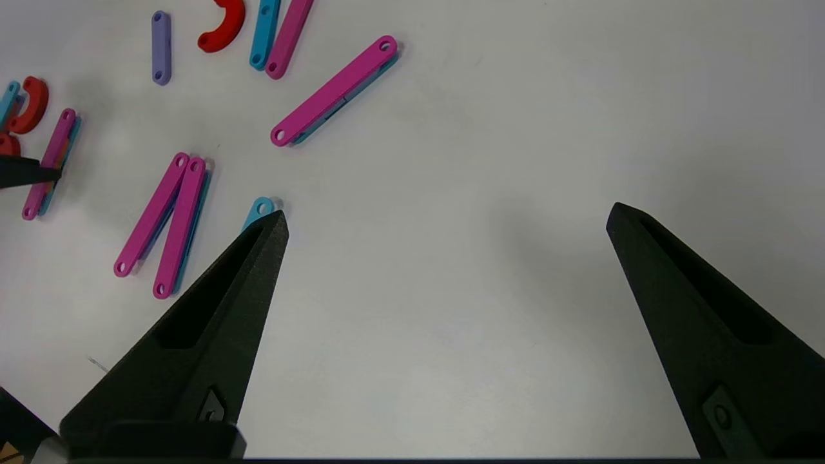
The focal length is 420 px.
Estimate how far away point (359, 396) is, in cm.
29.6
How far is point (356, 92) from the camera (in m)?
0.345
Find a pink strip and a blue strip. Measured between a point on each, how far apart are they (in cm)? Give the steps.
Pink strip: at (374, 57), depth ≈ 33.1 cm
Blue strip: at (350, 95), depth ≈ 34.6 cm
Gap across the image ≈ 3.3 cm
Depth gap = 34.6 - 33.1 = 1.5 cm
Total distance = √(gap across the image² + depth gap²) = √(3.3² + 1.5²) = 3.6 cm
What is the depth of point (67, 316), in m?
0.413
